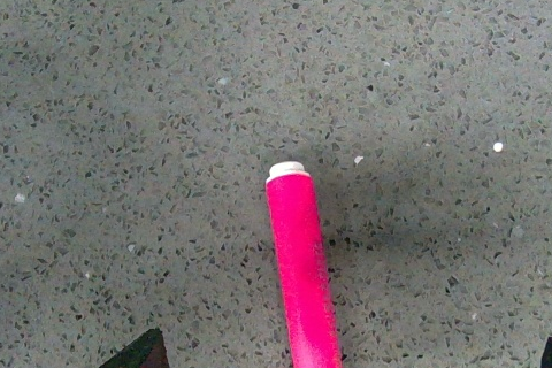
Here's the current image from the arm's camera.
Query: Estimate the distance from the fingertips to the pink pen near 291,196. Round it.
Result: Close to 6 cm.
